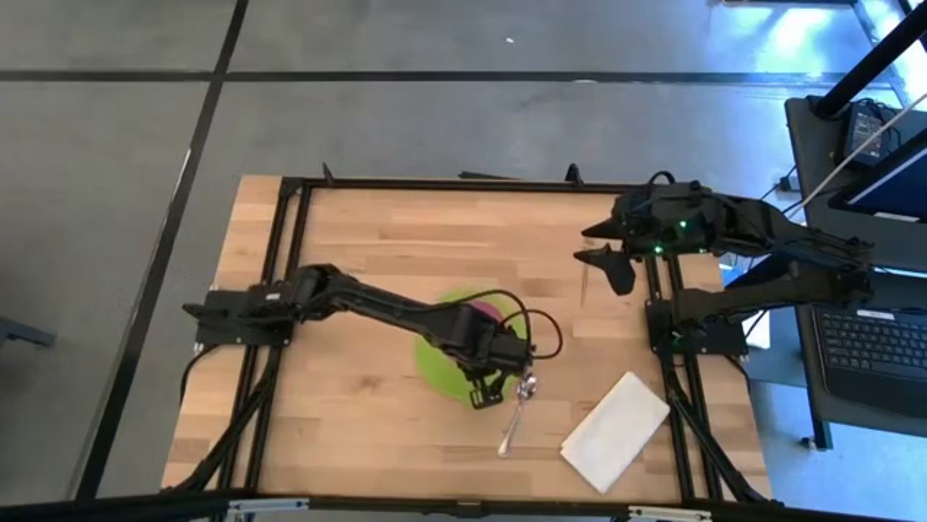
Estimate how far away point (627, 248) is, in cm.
72.3
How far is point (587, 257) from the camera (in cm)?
75.5
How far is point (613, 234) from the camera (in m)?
0.790
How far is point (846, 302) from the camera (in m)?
0.712
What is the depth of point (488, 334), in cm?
71.7
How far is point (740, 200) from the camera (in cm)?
64.6
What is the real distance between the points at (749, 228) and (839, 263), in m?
0.164
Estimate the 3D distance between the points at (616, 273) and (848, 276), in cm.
34.1
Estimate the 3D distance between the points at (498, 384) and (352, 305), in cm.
30.8
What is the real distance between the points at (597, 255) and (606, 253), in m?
0.027
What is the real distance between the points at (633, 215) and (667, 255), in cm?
9.4
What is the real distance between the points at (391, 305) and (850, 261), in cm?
65.9
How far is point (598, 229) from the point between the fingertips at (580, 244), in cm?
4.0
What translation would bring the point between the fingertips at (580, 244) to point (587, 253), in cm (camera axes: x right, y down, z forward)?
0.2, 1.6, -4.0
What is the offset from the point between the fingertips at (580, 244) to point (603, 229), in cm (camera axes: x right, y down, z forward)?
3.9, -2.5, -0.5
